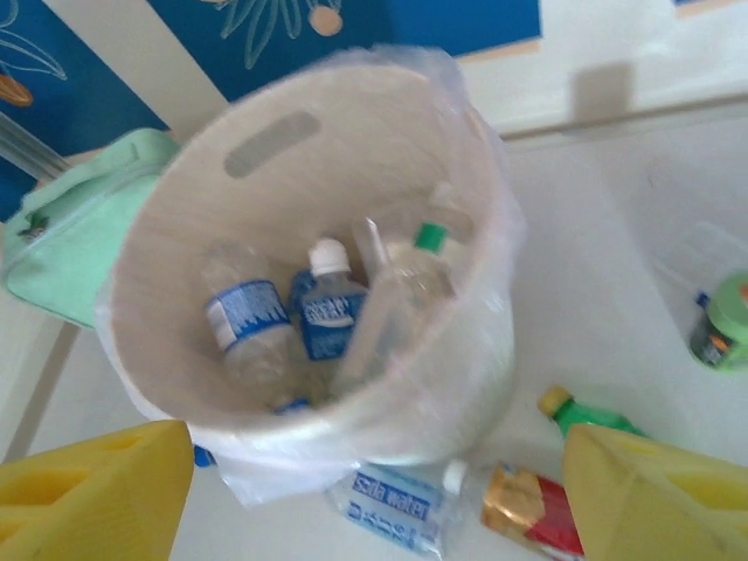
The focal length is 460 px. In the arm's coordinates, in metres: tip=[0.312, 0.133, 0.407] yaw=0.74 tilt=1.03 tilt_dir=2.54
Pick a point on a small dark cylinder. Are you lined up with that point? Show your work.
Small dark cylinder: pixel (719, 333)
Going straight down, the gripper lands at: (521, 518)
Gap right in the picture ≈ 0.172 m
Gap up in the picture ≈ 0.127 m
Picture right, in the arm's axes = (cos(yaw), sin(yaw)) = (cos(0.74), sin(0.74)) = (0.738, 0.674)
Picture up, in the arm's axes = (-sin(yaw), cos(yaw)) = (-0.674, 0.738)
Move = gap right * picture right + gap up * picture up = 0.172 * (0.738, 0.674) + 0.127 * (-0.674, 0.738) = (0.041, 0.210) m
Target = tip + move = (0.312, 0.133) + (0.041, 0.210) = (0.353, 0.343) m
Length of the move = sqrt(0.041^2 + 0.210^2) = 0.214 m
Lined up (within 0.02 m)? 0.214 >= 0.02, so no
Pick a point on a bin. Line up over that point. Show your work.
Bin: pixel (329, 304)
Going straight down, the gripper lands at: (521, 518)
Gap right in the picture ≈ -0.109 m
Gap up in the picture ≈ 0.142 m
Picture right, in the arm's axes = (cos(yaw), sin(yaw)) = (cos(0.74), sin(0.74)) = (0.738, 0.674)
Picture up, in the arm's axes = (-sin(yaw), cos(yaw)) = (-0.674, 0.738)
Move = gap right * picture right + gap up * picture up = -0.109 * (0.738, 0.674) + 0.142 * (-0.674, 0.738) = (-0.176, 0.031) m
Target = tip + move = (0.312, 0.133) + (-0.176, 0.031) = (0.136, 0.164) m
Length of the move = sqrt((-0.176)^2 + 0.031^2) = 0.179 m
Lined up to begin with (within 0.02 m)? 0.179 >= 0.02, so no
